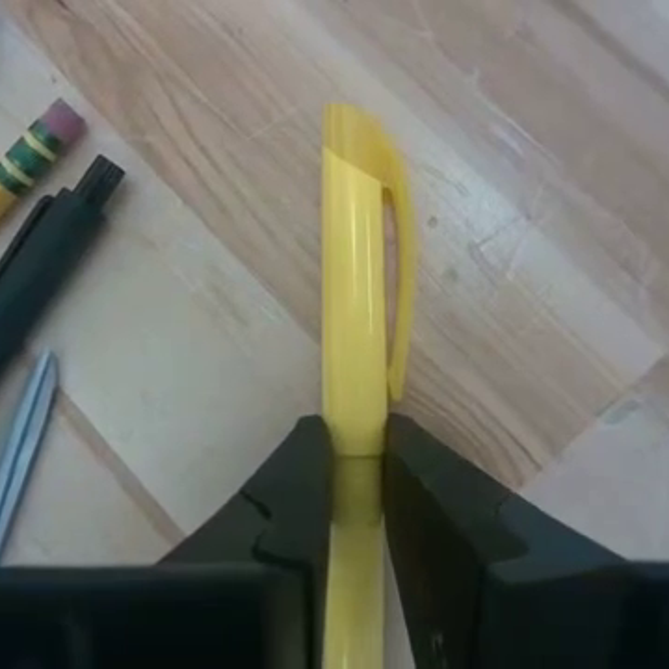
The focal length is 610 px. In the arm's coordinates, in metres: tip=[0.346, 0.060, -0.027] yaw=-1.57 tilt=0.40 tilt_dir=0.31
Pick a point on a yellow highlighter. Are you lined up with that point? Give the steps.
Yellow highlighter: at (363, 177)
Spot straight below the gripper: (349, 440)
Error right in the image ≈ 0.002 m
Error up in the image ≈ 0.046 m
Image right, in the arm's axes = (cos(yaw), sin(yaw)) = (cos(-1.57), sin(-1.57)) = (0.001, -1.000)
Image up, in the arm's axes = (-sin(yaw), cos(yaw)) = (1.000, 0.001)
Move = error right × image right + error up × image up = 0.002 × (0.001, -1.000) + 0.046 × (1.000, 0.001) = (0.046, -0.002) m
New position = tip + move = (0.346, 0.060) + (0.046, -0.002) = (0.392, 0.058) m
Distance to move = √(0.046² + (-0.002)²) = 0.046 m
Lined up (within 0.02 m)? 0.046 ≥ 0.02, so no
